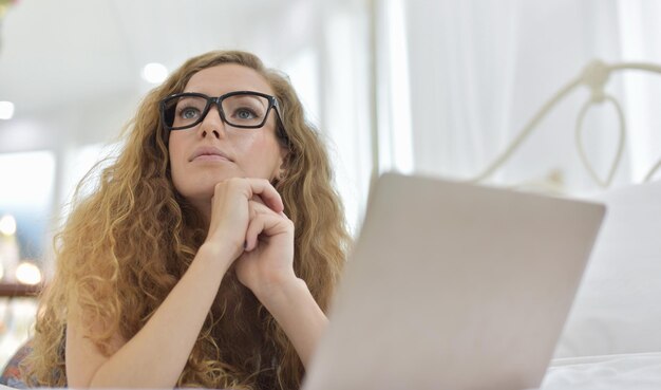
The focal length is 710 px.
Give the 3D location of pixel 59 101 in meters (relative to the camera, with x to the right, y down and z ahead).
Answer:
(-1.66, -0.57, 4.37)

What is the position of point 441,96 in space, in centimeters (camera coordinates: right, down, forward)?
(37, -33, 237)

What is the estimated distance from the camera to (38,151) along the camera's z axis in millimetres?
4414

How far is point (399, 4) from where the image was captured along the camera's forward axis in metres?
2.75

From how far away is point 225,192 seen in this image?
102cm

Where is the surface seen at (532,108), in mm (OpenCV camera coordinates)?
(581, -249, 2049)

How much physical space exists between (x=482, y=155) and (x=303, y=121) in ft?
3.27

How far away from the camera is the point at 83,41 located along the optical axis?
13.4 feet

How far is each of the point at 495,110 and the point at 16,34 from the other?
3061mm

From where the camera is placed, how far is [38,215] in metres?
4.18

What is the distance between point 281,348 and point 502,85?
127 cm

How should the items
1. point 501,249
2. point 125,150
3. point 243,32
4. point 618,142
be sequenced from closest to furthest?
point 501,249 < point 125,150 < point 618,142 < point 243,32

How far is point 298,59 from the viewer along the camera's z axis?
3.32m

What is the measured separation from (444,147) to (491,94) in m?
0.27

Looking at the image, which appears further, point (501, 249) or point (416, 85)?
point (416, 85)

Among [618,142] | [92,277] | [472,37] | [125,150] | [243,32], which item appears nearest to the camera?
[92,277]

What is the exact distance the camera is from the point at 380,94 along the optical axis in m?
2.80

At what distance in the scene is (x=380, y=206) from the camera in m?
0.55

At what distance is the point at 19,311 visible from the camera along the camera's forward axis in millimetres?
3869

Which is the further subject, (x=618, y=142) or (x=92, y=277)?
(x=618, y=142)

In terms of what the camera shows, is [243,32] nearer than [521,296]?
No

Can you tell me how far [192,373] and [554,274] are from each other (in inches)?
22.1

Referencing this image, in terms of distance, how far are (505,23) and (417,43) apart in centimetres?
49
